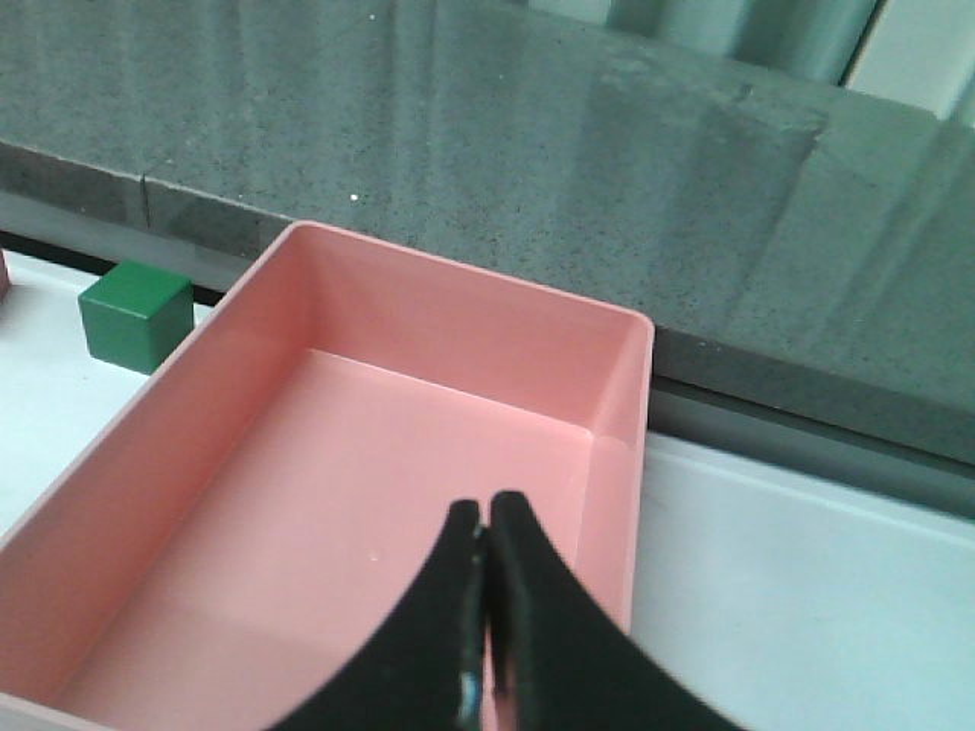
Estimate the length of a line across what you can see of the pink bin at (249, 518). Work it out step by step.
Physical size ≈ 25.3 cm
Edge pixels: (67, 471), (636, 491)
Size in pixels = sqrt((636 - 67)^2 + (491 - 471)^2) = 569 px
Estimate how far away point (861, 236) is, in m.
0.646
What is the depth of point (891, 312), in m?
0.552
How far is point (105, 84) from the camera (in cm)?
59.6
